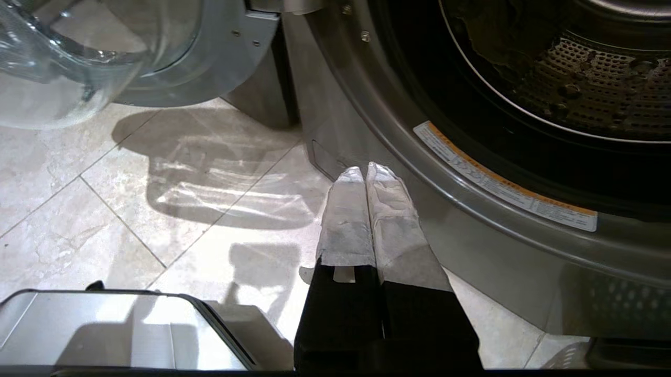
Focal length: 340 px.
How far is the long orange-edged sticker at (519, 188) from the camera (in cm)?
40.6
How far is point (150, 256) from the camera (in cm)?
73.6
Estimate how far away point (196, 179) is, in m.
0.808
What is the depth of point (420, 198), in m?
0.517
